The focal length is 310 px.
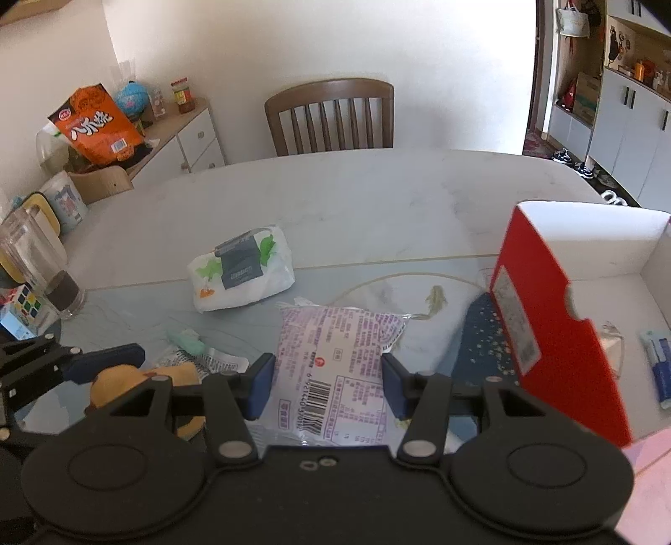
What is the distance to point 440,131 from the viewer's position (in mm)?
1058

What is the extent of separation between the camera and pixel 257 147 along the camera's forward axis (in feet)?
3.72

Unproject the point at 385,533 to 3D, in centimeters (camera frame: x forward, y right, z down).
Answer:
(3.7, 0.9, 3.8)

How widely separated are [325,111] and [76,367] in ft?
3.59

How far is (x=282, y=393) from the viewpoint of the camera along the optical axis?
128 millimetres

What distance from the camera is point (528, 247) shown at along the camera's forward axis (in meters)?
0.21

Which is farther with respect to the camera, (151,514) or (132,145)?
(132,145)

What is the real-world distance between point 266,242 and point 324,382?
8.27 inches

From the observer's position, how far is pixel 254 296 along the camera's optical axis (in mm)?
319

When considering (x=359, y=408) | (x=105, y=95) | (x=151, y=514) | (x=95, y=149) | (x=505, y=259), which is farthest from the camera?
(x=95, y=149)

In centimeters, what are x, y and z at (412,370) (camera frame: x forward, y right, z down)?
(25.4, 7.1, 7.1)

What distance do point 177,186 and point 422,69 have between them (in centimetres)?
91.6

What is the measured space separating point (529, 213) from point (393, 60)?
3.191 feet

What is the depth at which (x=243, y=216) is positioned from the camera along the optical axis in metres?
0.44

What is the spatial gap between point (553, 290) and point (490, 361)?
0.09m

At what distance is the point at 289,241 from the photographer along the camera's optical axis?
1.260 feet

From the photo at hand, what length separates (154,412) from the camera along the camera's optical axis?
6.6 cm

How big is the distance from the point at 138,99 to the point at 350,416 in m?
1.23

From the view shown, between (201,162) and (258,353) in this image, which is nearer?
(258,353)

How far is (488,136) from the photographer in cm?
104.3

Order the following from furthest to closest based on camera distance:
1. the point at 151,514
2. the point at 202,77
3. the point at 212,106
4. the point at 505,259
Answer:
the point at 212,106 → the point at 202,77 → the point at 505,259 → the point at 151,514

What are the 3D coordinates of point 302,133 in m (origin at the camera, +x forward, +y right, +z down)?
(1.025, -0.095, -0.549)

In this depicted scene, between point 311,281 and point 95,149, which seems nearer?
point 311,281
